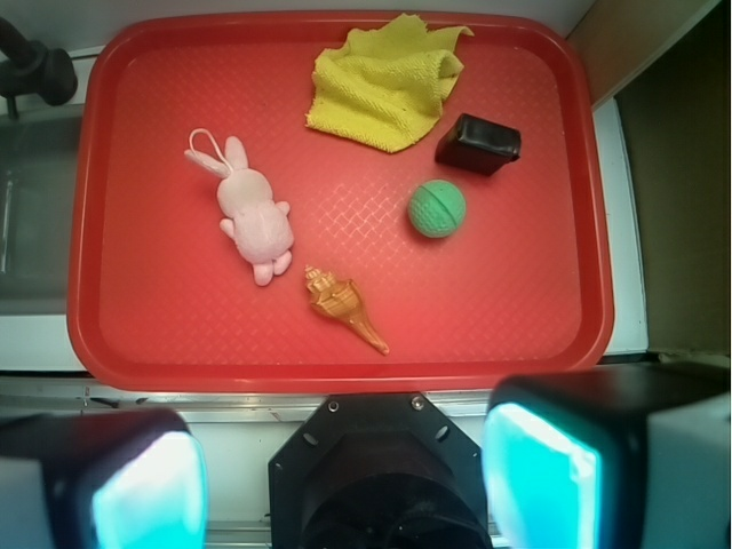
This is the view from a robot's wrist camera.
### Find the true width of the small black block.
5.5cm.

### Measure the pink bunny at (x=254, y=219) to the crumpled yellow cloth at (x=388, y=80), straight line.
15.4cm.

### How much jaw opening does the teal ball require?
3.9cm.

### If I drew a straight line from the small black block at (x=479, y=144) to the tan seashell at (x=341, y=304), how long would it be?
14.8cm.

